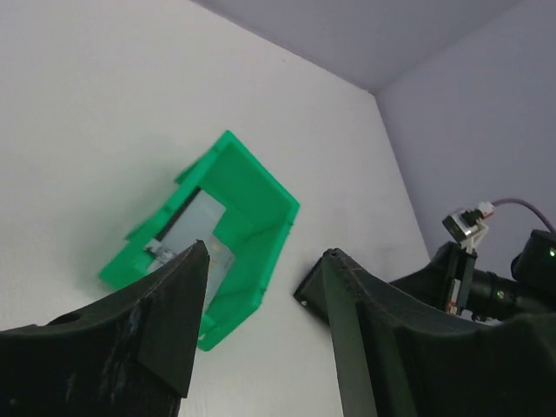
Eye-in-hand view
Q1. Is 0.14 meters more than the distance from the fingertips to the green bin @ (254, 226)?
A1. no

